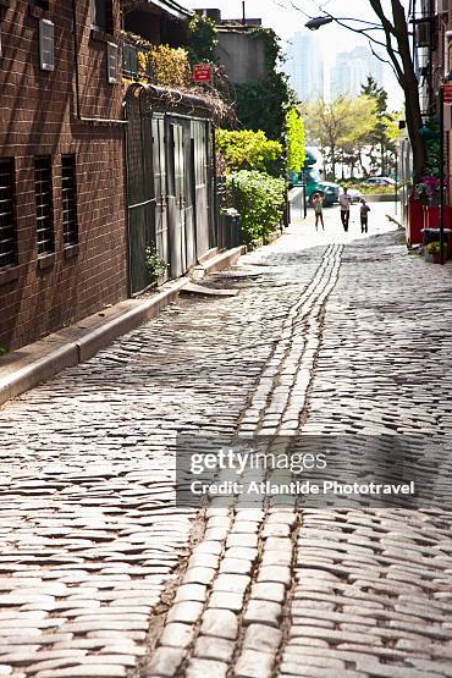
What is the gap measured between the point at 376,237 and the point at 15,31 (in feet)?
92.6

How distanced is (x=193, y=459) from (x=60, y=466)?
2.95 ft

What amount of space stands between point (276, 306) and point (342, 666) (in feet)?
49.4

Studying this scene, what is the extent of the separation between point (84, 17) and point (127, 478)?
35.6ft

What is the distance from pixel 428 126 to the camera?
122ft

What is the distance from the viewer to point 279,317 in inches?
723

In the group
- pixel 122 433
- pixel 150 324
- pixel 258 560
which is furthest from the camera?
pixel 150 324

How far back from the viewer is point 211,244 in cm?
3038

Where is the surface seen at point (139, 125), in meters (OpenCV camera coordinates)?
(-1.39, -3.45, 21.28)

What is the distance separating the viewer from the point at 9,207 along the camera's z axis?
1415cm

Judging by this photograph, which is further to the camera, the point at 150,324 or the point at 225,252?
the point at 225,252

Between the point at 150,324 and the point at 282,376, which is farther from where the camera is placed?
the point at 150,324

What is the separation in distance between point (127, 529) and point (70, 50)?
10849 millimetres

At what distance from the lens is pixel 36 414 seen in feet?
35.7

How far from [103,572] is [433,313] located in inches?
473

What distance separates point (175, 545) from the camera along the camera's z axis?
6.85m

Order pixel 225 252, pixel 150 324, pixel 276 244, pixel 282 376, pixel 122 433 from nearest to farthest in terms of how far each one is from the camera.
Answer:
pixel 122 433 < pixel 282 376 < pixel 150 324 < pixel 225 252 < pixel 276 244

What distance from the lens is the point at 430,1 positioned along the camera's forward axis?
43.3m

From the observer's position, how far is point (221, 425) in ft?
33.4

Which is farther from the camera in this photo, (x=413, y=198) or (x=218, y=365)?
(x=413, y=198)

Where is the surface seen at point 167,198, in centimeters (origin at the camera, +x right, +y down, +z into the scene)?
(-105, -254, 2379)

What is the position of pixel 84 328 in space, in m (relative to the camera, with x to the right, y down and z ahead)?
(-1.73, -0.13, 16.14)

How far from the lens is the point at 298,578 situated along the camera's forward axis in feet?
20.2
